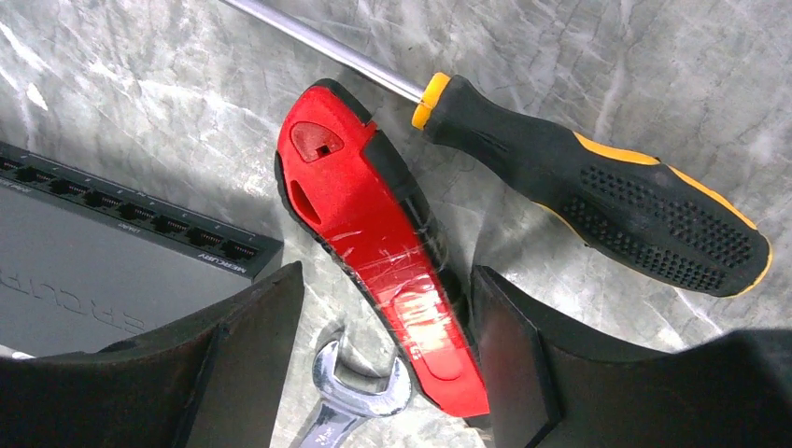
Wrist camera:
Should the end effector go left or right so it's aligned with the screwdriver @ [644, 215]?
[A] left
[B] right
B
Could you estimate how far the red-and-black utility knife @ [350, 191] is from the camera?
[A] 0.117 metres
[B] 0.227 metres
A
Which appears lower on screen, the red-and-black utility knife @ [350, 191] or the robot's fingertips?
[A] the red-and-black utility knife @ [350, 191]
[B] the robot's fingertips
B
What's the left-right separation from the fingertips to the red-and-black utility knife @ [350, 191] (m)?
left: 0.009 metres
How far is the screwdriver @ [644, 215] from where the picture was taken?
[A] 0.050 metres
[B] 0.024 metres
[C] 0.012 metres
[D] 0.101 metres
D
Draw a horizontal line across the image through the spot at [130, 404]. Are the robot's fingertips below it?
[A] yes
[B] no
B
